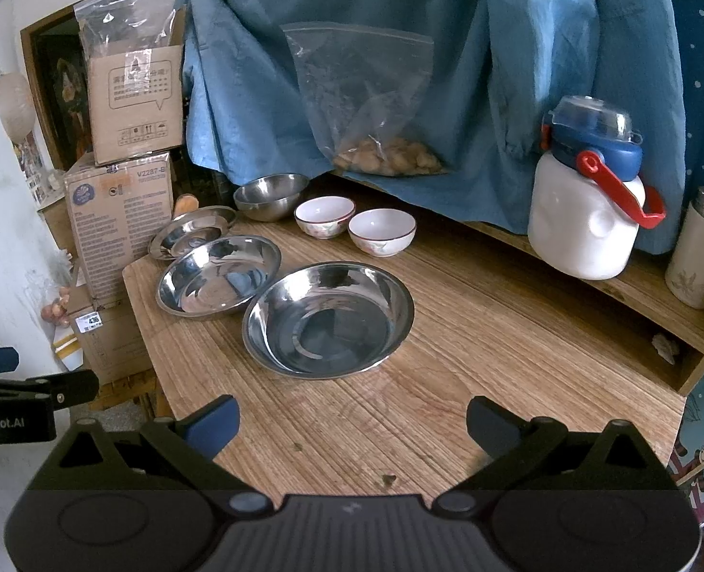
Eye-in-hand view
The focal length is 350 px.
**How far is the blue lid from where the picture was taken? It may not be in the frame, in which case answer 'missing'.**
21.0 centimetres

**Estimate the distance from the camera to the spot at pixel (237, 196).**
53.9 centimetres

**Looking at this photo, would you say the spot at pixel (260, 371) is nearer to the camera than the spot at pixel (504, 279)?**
Yes

